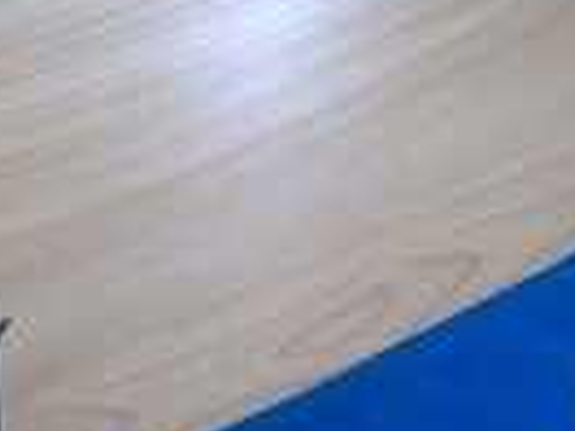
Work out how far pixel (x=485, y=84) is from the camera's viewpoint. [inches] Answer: 11.8 inches.
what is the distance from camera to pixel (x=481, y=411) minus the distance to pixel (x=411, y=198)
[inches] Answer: -1.8 inches.
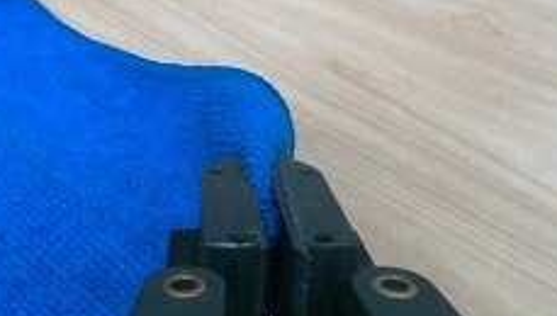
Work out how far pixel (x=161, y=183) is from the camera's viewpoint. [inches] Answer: 6.1 inches.
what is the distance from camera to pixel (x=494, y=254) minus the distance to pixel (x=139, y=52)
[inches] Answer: -1.2 inches.
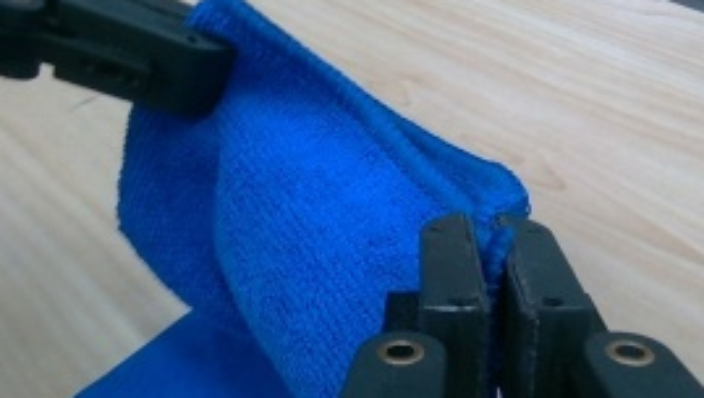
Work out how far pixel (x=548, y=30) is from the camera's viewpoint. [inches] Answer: 13.6 inches.
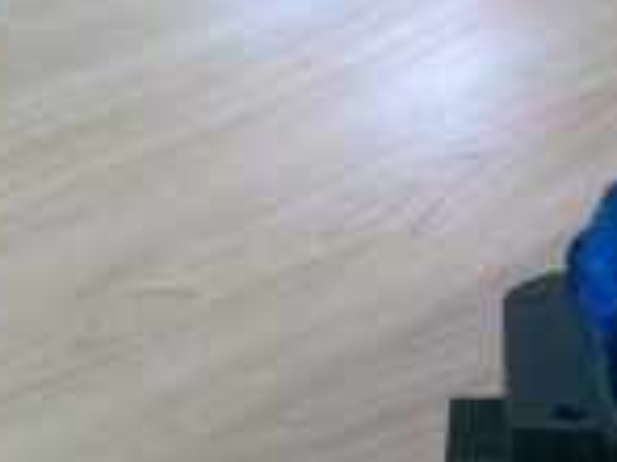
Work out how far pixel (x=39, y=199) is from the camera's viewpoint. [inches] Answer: 11.5 inches.
